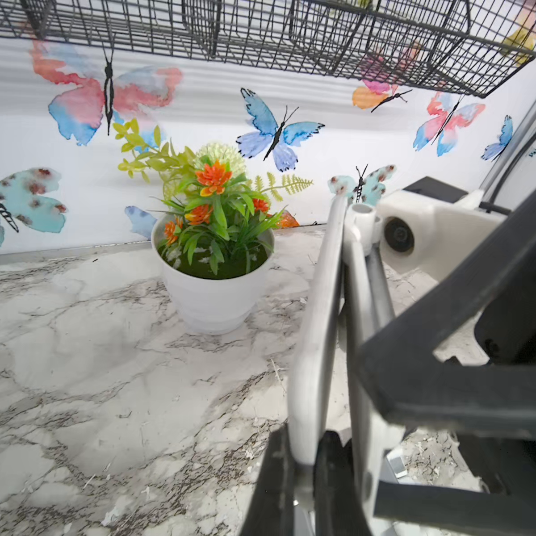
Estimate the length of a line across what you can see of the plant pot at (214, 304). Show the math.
Physical size: about 10.5 cm
Edge pixels: (162, 266), (256, 301)
Size in pixels = sqrt((256 - 162)^2 + (301 - 266)^2) = 100 px
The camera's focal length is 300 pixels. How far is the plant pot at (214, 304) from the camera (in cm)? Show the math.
Distance from the camera = focal length * physical size / size in pixels = 300 * 10.5 / 100 = 31.5 cm
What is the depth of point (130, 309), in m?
0.38
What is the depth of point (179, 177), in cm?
33.2
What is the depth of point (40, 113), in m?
0.33
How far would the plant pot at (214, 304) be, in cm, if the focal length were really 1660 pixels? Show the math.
Distance from the camera = focal length * physical size / size in pixels = 1660 * 10.5 / 100 = 174.3 cm
